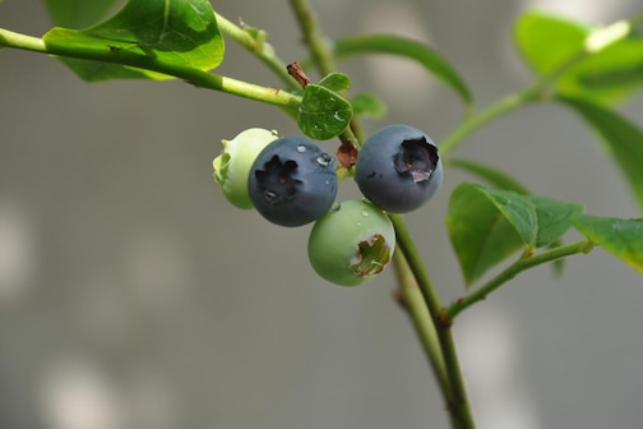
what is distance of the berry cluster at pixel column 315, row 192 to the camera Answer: 7 in
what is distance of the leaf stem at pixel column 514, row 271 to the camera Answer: 7 in
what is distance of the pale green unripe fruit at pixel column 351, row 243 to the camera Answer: 7 in
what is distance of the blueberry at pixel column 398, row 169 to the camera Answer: 7 in
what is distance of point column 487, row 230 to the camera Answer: 9 in
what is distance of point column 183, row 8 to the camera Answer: 7 in
